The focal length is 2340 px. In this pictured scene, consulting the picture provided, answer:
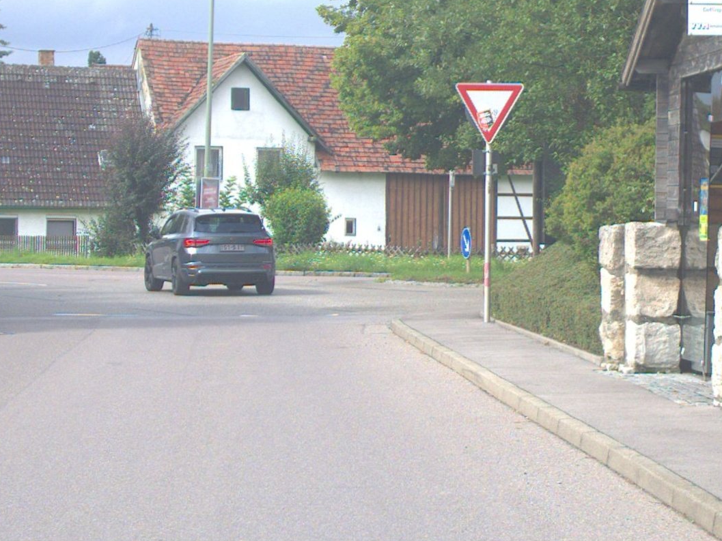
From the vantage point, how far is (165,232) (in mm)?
69394

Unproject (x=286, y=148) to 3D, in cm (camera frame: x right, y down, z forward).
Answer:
(-233, -379, 7303)

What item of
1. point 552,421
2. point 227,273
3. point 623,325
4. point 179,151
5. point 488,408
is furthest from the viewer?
point 179,151

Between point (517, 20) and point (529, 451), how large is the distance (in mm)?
17002

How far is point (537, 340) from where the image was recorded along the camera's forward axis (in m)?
25.2

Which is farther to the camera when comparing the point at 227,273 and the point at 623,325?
the point at 227,273

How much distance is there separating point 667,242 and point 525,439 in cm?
490

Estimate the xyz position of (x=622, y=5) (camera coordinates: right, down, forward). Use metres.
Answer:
(3.28, -3.29, 29.32)

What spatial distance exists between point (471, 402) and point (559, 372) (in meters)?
1.80

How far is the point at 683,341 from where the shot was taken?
66.8 feet

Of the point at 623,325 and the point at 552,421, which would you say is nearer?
the point at 552,421

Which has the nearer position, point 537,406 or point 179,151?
point 537,406

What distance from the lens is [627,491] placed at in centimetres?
1287

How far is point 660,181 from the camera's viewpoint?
22.8 meters

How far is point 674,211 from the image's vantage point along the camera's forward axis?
22295mm

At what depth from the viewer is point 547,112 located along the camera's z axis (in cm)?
3039

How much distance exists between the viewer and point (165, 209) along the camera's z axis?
69.6 m

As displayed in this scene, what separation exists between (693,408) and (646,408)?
33 centimetres

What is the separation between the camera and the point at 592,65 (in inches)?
1161

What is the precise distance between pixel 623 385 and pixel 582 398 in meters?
1.24

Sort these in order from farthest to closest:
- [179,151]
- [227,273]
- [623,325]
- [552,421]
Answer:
[179,151] > [227,273] > [623,325] > [552,421]

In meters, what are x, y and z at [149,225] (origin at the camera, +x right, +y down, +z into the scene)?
(-6.26, -1.34, 69.38)

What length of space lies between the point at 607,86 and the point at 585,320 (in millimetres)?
6309
